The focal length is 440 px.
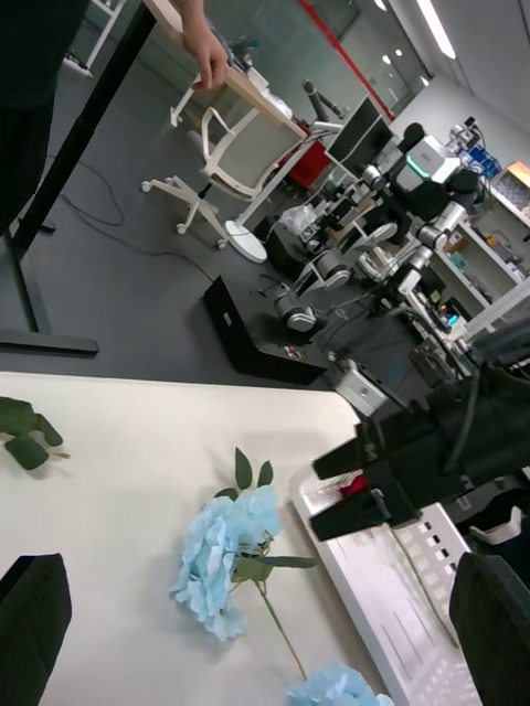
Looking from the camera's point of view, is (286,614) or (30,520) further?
(286,614)

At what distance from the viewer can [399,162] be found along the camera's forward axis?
2158 millimetres

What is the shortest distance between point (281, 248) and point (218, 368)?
1998 mm

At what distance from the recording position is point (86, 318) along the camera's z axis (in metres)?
1.822

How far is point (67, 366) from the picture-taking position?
5.197 ft

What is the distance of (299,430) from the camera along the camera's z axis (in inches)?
33.19

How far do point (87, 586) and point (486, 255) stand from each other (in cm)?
614.5

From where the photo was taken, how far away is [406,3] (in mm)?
5505

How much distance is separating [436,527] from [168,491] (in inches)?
19.86

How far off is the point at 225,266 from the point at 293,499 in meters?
2.714

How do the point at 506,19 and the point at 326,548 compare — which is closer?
the point at 326,548

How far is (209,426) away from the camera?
2.182 ft

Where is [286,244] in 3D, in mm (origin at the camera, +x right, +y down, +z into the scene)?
(221, -1009, 4007)

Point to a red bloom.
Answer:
(353, 484)

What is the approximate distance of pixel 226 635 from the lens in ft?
1.484

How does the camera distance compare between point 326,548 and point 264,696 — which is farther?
point 326,548

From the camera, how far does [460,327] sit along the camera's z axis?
3378 millimetres

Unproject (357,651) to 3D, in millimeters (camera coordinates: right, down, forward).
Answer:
(126, 398, 570)
